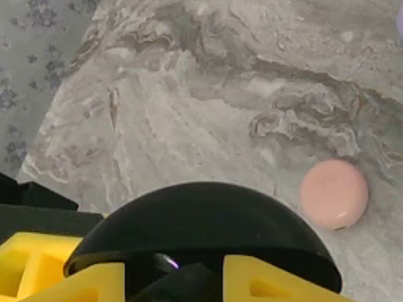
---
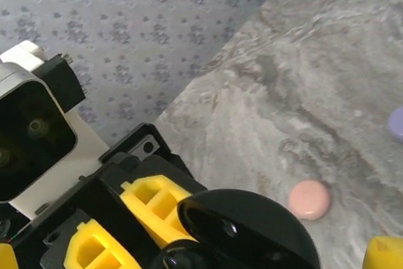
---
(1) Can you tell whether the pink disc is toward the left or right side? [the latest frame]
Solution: Right
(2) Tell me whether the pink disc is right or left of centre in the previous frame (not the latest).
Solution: Right
